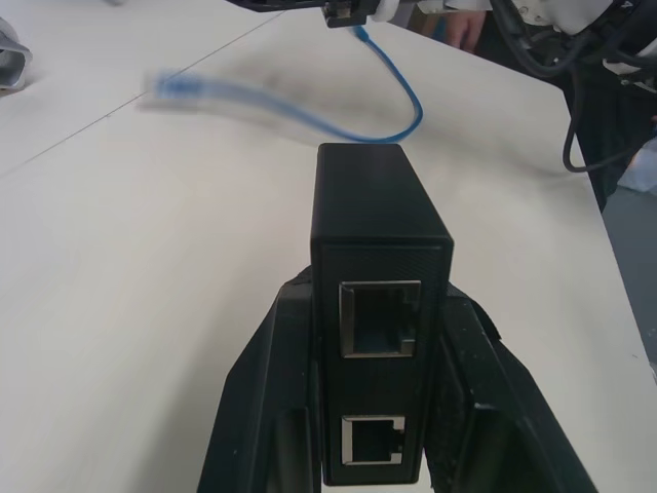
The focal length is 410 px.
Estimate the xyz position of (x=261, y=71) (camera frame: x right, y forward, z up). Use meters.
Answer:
(-0.063, 0.383, 0.169)

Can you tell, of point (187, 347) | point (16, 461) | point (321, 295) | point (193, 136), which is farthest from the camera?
point (193, 136)

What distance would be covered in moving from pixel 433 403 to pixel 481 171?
328 mm

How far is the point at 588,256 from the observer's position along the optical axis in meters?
0.315

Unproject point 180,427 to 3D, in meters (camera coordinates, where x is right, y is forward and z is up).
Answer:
(-0.058, 0.159, -0.071)

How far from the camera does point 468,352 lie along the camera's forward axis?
0.063 meters

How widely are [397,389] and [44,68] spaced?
0.358 meters

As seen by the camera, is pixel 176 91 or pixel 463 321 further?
pixel 176 91

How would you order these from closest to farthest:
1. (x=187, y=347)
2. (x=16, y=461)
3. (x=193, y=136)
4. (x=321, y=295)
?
(x=321, y=295) → (x=16, y=461) → (x=187, y=347) → (x=193, y=136)

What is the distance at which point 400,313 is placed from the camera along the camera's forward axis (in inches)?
2.55

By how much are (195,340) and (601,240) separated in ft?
1.080

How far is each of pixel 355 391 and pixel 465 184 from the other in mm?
300

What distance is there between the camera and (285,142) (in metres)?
0.306

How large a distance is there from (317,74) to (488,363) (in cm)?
40.6

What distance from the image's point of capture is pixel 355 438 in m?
0.074

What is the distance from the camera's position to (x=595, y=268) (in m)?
0.307

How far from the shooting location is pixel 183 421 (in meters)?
0.160

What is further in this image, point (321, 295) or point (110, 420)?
point (110, 420)

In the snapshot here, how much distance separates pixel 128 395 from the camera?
0.162m

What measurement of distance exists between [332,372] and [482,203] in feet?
0.955

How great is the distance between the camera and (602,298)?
0.285 m

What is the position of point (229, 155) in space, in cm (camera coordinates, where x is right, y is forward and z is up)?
(-6.8, 28.0, 6.4)

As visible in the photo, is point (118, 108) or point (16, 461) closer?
point (16, 461)
